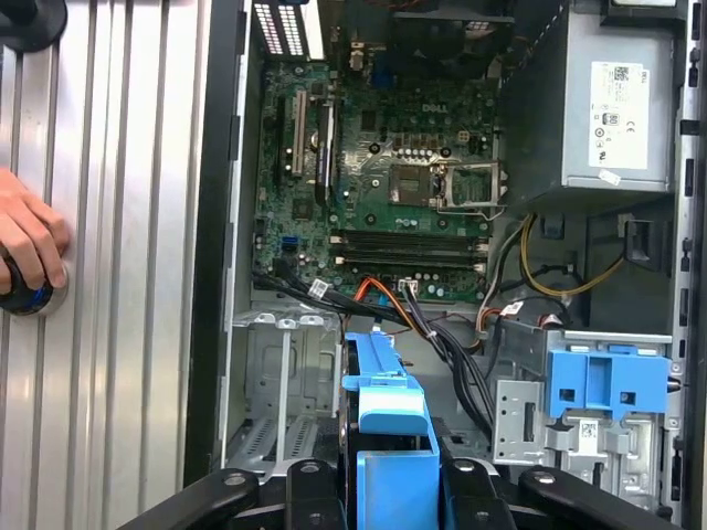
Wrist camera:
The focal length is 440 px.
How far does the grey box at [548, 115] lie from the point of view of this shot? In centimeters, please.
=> It's about 34.4 centimeters away.
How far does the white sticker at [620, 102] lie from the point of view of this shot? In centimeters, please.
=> It's about 31.7 centimeters away.
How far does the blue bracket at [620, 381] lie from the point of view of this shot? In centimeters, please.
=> It's about 30.2 centimeters away.
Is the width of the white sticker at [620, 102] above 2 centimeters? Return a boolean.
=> true
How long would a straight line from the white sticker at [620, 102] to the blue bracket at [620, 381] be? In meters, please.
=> They're about 0.201 meters apart.
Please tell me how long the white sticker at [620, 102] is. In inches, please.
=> Estimated 3.0 inches.
